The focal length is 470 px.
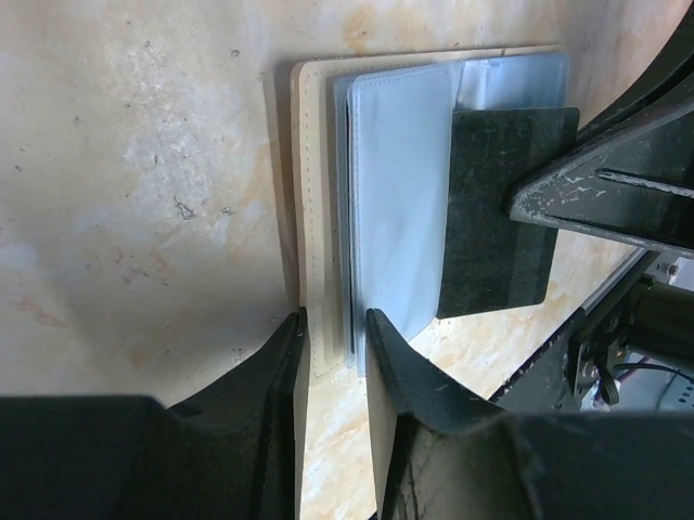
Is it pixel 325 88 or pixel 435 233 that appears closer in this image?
pixel 325 88

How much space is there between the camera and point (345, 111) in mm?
130

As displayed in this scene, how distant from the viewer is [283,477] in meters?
0.09

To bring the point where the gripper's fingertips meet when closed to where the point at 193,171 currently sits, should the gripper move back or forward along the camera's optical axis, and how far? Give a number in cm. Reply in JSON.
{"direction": "back", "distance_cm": 3.5}

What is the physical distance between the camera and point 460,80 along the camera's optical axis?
0.534 feet

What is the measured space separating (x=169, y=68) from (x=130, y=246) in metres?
0.04

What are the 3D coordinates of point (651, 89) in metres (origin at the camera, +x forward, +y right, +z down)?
(0.186, 0.120, -0.068)

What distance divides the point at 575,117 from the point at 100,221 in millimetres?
169

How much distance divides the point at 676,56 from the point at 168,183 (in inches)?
7.88

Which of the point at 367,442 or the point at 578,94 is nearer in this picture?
the point at 367,442

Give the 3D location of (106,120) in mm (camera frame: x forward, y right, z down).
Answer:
(98, -51, -30)

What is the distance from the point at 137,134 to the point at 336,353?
0.10 m

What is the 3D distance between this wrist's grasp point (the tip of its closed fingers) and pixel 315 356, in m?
0.02

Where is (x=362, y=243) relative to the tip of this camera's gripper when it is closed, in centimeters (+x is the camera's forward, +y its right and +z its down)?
(-0.3, 0.8, -2.5)

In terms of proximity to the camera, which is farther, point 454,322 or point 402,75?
point 454,322

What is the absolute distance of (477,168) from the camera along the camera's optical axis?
0.576 feet

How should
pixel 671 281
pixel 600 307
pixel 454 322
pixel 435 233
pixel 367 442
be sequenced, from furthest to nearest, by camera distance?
1. pixel 671 281
2. pixel 600 307
3. pixel 454 322
4. pixel 367 442
5. pixel 435 233

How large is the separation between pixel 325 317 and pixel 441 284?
58 mm

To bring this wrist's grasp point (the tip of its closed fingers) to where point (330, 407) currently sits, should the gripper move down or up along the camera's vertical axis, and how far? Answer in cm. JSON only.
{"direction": "down", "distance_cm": 3.7}

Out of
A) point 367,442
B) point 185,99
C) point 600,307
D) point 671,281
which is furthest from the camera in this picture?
point 671,281

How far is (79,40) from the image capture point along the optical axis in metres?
0.09

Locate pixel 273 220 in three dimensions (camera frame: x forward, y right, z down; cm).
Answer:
(13.5, -2.1, -1.1)

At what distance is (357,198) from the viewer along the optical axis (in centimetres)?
13.9

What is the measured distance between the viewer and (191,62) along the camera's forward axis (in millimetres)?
106

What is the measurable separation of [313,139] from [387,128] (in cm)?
2.5

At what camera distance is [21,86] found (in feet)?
0.28

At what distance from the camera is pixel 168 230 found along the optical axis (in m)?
0.11
